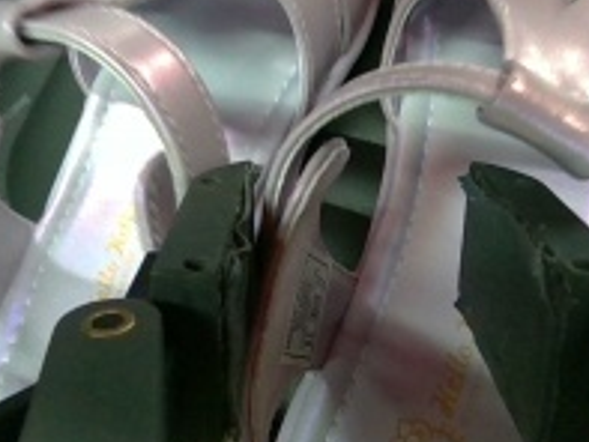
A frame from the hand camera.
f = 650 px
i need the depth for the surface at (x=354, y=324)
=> Roughly 5.7 inches
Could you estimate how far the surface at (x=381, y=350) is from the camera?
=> Roughly 5.4 inches
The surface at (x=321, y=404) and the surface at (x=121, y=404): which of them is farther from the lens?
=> The surface at (x=321, y=404)
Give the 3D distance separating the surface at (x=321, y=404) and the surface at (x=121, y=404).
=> Roughly 3.5 inches
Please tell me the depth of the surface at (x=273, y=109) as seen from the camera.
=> Roughly 6.3 inches
